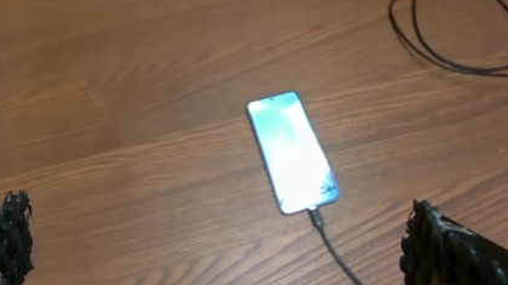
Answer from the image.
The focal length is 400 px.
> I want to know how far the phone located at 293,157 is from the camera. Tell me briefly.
The camera is 51.7 centimetres from the phone located at 293,157.
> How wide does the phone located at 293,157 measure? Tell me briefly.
It's about 7.5 centimetres across.
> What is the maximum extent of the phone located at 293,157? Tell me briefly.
Probably 15.7 centimetres.
